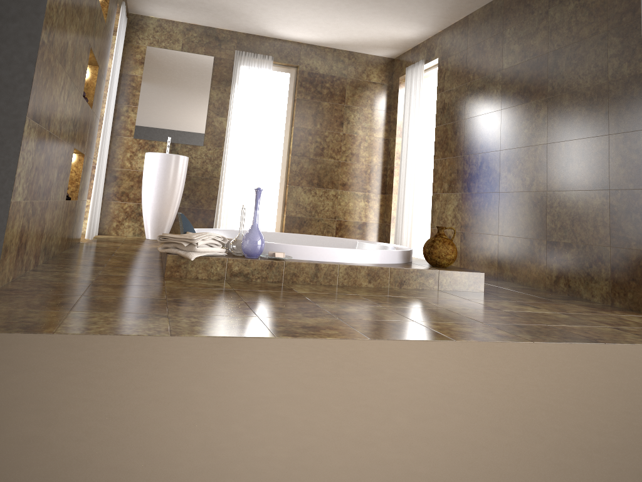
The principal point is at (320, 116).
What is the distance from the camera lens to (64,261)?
3280mm

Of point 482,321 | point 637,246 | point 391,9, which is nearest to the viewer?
point 482,321

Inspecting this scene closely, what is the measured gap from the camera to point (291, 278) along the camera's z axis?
3151 millimetres

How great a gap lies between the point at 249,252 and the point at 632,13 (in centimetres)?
283

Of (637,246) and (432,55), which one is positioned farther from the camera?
(432,55)

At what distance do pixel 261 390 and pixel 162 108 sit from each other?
5.26 m

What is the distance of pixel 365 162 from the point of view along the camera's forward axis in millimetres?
6815

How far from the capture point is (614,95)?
3.53 metres

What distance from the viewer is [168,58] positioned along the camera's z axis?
6290mm

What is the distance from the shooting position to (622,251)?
3316 mm

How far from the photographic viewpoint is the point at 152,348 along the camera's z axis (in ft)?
5.01

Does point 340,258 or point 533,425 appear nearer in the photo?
point 533,425

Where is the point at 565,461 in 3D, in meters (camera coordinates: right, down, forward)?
(0.45, 0.64, 1.00)

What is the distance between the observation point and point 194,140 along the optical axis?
6.24 m

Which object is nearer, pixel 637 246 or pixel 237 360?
pixel 237 360

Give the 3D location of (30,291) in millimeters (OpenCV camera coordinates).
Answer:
(-1190, 717, 2218)

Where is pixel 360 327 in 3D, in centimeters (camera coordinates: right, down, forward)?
(15, 80, 206)

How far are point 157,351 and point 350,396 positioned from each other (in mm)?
571

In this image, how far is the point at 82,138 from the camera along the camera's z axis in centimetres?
399

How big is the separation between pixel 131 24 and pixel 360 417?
5.83 meters

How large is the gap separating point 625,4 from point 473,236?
2.34 m

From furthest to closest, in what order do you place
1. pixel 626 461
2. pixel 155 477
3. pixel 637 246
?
pixel 637 246
pixel 626 461
pixel 155 477

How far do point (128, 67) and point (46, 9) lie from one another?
12.7 feet
